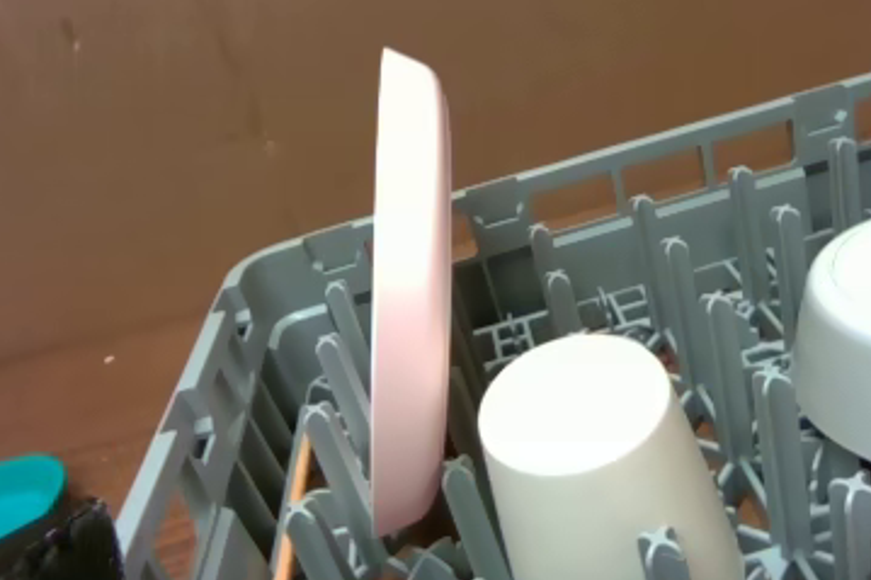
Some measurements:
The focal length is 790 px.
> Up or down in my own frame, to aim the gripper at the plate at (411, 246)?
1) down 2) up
1
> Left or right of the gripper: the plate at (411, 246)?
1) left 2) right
1
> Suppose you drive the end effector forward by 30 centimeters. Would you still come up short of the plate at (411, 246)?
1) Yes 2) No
2
